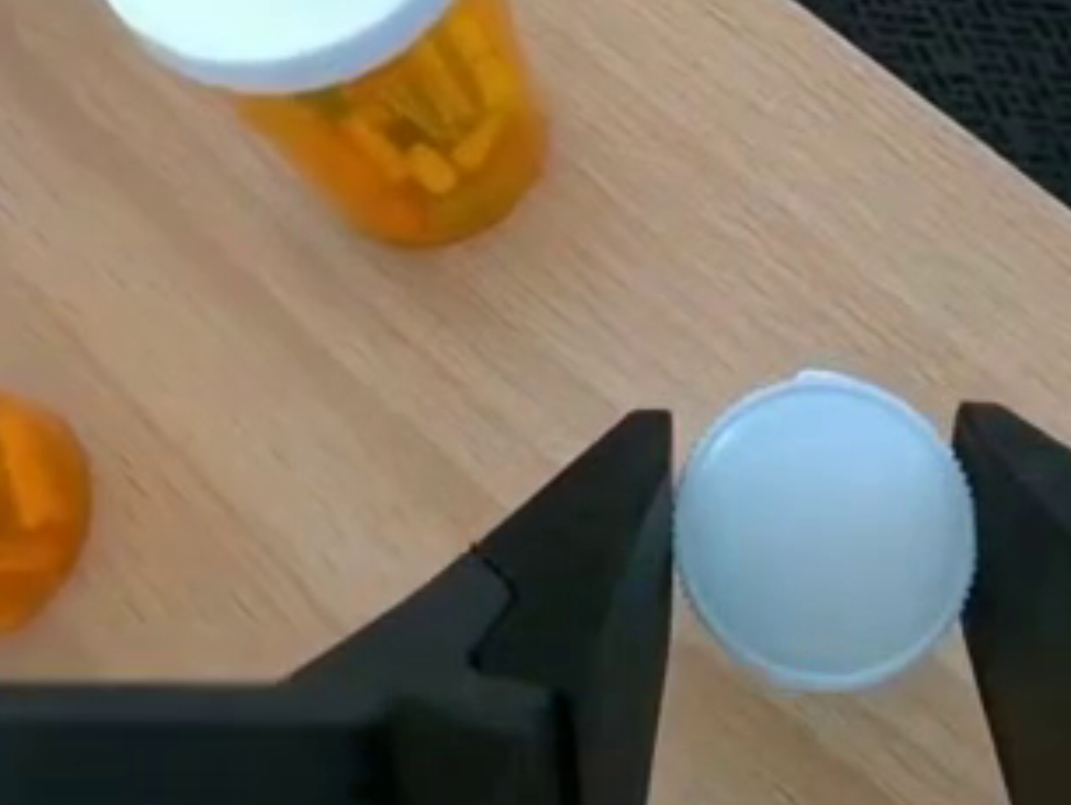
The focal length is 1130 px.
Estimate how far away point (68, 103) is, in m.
0.20
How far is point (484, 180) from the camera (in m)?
0.17
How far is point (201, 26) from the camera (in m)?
0.12
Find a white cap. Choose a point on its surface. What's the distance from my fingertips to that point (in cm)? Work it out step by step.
Where the fingertips would meet: at (803, 457), depth ≈ 10.9 cm
White cap: at (827, 526), depth ≈ 9.4 cm
Ahead = object depth − fingertip depth = 9.4 − 10.9 = -1.5 cm
Right of the fingertips ≈ 0.1 cm
Down from the fingertips ≈ 0.3 cm
Straight-line distance = √(ahead² + right² + down²) = √((-1.5)² + 0.1² + 0.3²) = 1.5 cm
